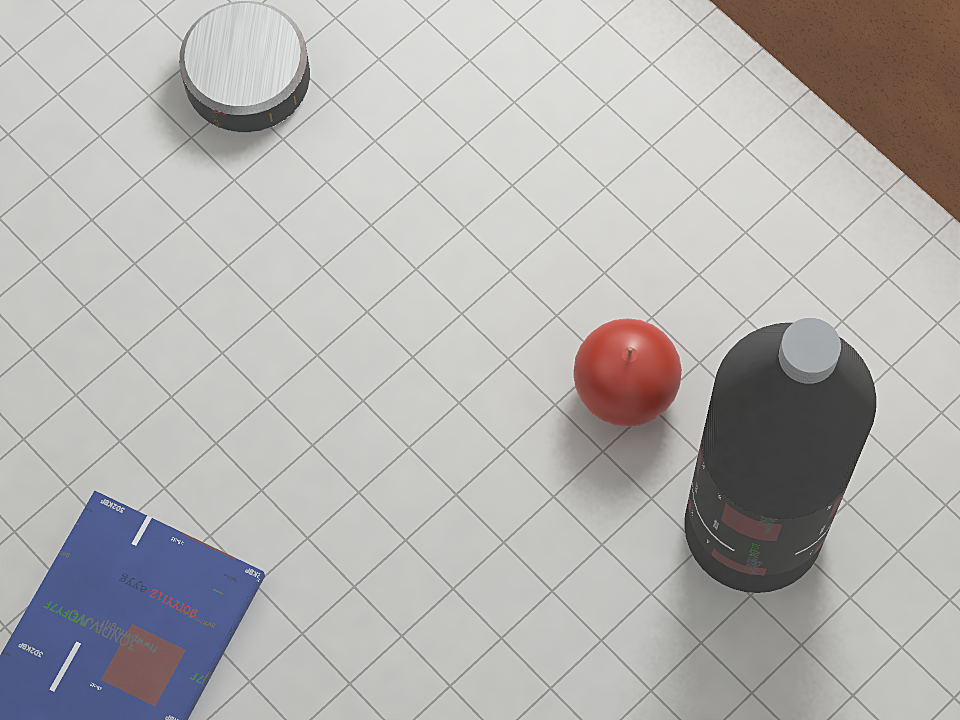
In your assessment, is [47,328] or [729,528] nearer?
[729,528]

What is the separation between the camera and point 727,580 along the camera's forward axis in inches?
58.94

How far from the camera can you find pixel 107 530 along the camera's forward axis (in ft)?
4.969

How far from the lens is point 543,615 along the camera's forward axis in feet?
4.932

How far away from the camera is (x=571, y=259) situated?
158.9cm

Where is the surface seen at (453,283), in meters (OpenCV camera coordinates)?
(-0.017, -0.050, 1.584)

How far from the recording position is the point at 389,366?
1564mm

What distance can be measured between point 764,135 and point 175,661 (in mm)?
521

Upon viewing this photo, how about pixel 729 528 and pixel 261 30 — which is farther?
pixel 261 30

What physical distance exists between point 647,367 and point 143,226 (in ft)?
1.163

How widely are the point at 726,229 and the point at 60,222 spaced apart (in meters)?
0.440

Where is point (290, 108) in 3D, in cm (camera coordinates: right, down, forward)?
(-12.6, -16.8, 161.6)

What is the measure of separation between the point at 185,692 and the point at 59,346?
25.0 cm

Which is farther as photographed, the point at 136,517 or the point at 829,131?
the point at 829,131

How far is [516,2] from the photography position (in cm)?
165.8

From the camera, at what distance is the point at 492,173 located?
161.2 cm

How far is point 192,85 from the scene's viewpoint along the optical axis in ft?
5.249
